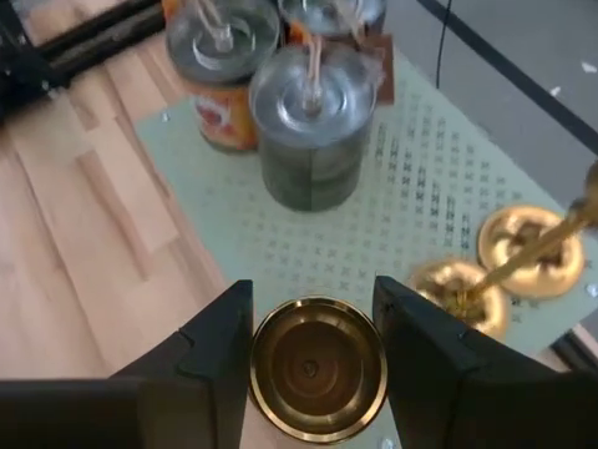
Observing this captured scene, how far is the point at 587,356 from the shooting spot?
391 millimetres

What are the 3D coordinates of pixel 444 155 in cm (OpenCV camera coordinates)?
(11.2, -5.4, 32.2)

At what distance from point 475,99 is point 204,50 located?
1452 mm

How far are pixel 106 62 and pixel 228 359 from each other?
63.0 centimetres

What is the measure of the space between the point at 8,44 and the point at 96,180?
0.18 m

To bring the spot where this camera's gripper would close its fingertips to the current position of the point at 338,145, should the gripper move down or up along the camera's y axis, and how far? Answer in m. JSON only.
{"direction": "up", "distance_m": 0.064}

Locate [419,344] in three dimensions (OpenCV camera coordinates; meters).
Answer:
(0.022, 0.023, 0.077)

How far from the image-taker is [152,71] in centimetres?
56.5

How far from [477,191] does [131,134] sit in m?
0.43

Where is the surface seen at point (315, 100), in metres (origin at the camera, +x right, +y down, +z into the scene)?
(0.010, -0.073, 0.241)

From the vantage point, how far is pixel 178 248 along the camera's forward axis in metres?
0.46

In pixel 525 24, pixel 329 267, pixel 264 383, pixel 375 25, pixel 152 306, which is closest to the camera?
pixel 264 383

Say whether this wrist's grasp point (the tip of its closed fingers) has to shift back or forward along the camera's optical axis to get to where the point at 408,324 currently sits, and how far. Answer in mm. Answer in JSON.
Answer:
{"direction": "back", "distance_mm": 28}

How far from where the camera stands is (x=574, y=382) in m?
0.04

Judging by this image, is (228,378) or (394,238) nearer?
(228,378)

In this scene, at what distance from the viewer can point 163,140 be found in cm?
34.1

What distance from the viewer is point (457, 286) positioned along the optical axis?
0.27 m

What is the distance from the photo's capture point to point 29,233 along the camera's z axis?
47.4 cm

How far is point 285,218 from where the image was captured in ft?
1.02

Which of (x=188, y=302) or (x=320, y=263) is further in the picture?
(x=188, y=302)

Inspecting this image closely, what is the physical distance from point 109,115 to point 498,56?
151.1 centimetres

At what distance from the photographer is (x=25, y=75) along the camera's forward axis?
526mm

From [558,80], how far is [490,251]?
1548 millimetres

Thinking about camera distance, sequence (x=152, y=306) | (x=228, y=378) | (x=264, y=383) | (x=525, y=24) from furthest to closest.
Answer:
(x=525, y=24)
(x=152, y=306)
(x=264, y=383)
(x=228, y=378)

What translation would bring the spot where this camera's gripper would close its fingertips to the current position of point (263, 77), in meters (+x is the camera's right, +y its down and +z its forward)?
(-0.025, -0.109, 0.137)

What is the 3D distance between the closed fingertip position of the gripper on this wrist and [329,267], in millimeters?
187

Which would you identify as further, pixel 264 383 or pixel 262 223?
pixel 262 223
